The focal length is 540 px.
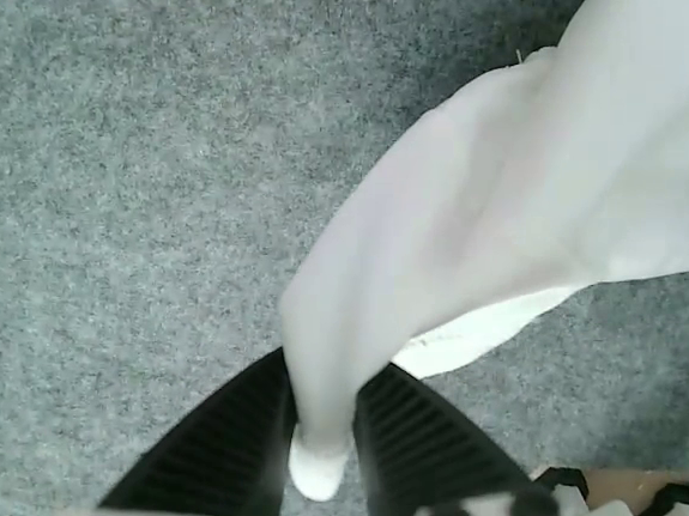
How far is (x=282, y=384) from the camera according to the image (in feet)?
0.375

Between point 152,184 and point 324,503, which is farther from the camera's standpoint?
point 324,503

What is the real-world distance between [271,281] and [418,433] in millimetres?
133

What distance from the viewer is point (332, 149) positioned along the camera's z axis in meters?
0.202

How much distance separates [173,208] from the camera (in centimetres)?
21.4

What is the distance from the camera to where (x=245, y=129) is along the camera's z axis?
20.2 centimetres

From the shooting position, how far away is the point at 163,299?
227 mm

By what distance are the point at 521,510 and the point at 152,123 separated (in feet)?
0.596

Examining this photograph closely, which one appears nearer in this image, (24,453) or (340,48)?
(340,48)

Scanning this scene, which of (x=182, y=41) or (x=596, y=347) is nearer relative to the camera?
(x=182, y=41)

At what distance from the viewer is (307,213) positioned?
21.1 centimetres

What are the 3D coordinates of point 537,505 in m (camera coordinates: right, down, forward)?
(0.027, 0.035, 0.075)

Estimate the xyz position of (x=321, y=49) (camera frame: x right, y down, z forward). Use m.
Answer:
(-0.008, -0.074, 0.191)

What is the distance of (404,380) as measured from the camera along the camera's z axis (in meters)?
0.114

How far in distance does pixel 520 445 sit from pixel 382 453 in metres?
0.164

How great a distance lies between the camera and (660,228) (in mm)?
192

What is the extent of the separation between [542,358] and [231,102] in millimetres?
160
